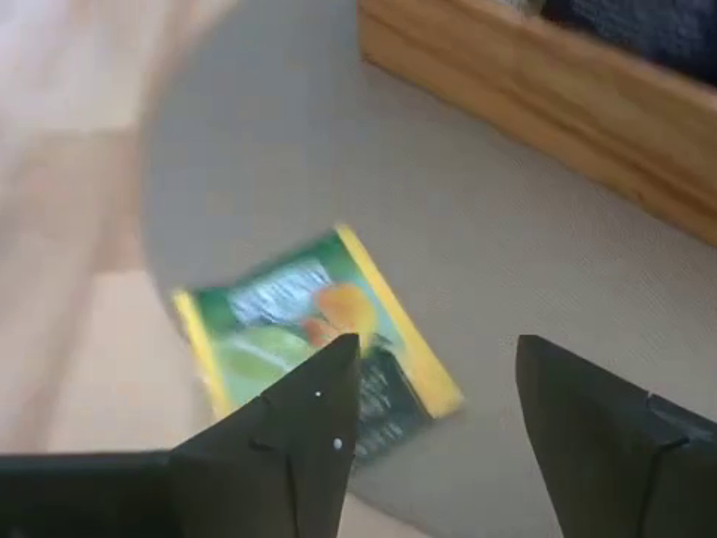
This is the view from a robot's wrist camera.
- In this image, is the green packet at x=315, y=296 less than 0.1 meters from the tips of the fingers?
- yes
